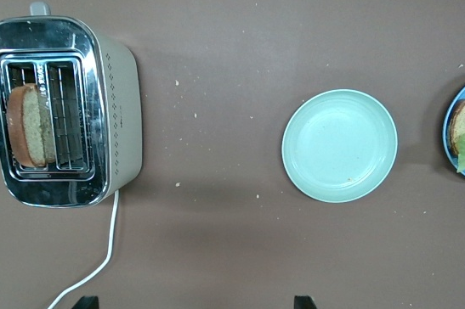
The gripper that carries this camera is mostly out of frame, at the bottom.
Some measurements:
[request] How much must you move, and which ways, to put your fingers on the bread slice located at (27, 113)? No need to be exact. Don't use digits.
[reply] two hundred twenty-one millimetres left, one hundred twenty millimetres up and two hundred forty-one millimetres forward
